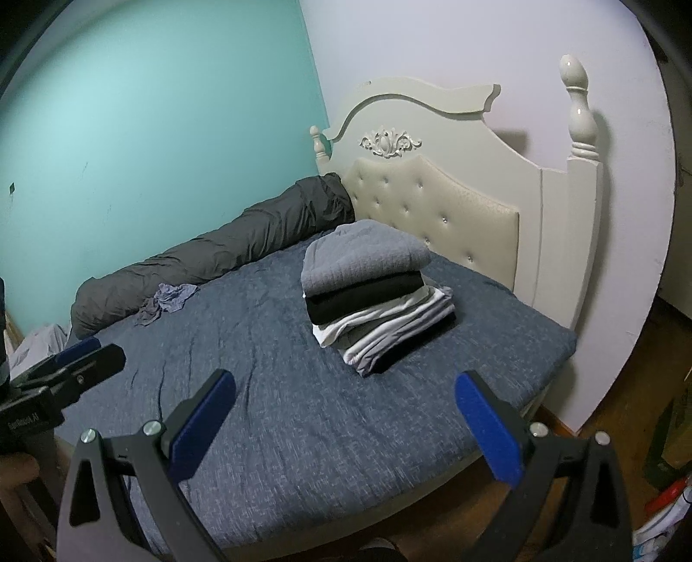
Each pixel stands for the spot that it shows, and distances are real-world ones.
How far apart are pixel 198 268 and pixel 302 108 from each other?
107.9cm

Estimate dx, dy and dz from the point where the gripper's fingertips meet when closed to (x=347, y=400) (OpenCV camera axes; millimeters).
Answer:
(3, 164, 353)

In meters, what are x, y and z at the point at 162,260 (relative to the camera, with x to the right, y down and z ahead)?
(-0.975, -0.192, 1.162)

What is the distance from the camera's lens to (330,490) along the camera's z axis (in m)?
0.330

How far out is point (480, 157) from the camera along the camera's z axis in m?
0.516

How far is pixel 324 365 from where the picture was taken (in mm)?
593

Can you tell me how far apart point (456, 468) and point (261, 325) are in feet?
2.187

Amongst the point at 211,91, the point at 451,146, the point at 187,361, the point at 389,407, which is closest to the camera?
the point at 389,407

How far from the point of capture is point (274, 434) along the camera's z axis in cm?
44.7

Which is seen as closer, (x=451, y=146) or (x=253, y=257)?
(x=451, y=146)

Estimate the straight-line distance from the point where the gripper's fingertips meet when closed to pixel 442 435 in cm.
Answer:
33.5

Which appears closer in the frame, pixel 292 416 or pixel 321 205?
pixel 292 416

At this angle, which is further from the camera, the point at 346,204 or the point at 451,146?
the point at 346,204

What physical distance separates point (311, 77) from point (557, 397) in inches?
77.60

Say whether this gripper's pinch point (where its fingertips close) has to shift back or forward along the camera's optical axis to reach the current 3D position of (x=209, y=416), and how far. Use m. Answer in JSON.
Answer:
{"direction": "back", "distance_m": 0.044}

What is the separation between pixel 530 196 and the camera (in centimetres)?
44.7

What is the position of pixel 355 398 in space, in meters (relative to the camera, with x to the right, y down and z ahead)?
(0.019, 0.195, 0.482)

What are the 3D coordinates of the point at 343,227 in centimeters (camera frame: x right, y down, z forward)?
(-0.5, -16.2, 61.3)

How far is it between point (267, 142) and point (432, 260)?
114.7 centimetres

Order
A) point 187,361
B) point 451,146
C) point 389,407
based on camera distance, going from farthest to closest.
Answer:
point 187,361, point 451,146, point 389,407

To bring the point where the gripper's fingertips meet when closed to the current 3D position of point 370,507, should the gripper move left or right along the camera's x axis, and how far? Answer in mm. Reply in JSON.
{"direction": "right", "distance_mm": 38}

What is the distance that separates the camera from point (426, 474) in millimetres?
331

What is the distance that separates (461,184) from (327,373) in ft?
1.931

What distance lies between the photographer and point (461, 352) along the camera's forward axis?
48.8 centimetres

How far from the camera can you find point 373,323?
19.92 inches

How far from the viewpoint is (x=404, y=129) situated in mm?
701

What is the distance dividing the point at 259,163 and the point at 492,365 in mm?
1464
